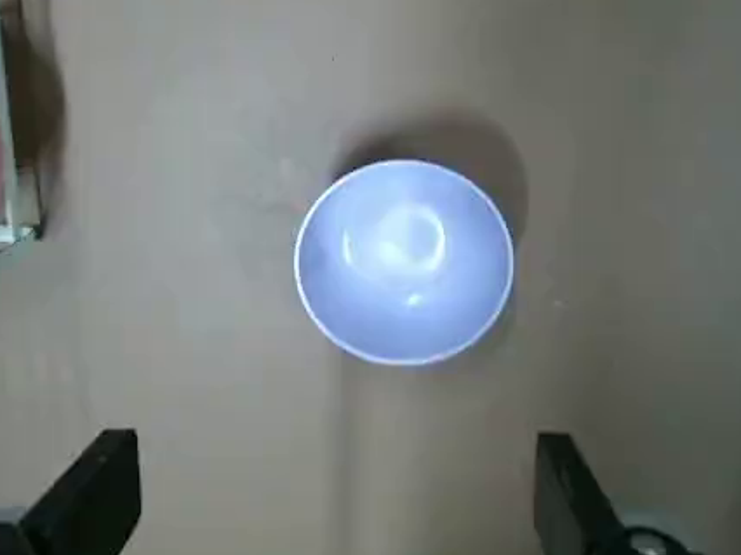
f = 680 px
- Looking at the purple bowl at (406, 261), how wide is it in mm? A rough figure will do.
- Looks like 138 mm.
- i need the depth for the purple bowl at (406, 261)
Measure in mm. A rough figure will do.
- Its depth is about 467 mm.
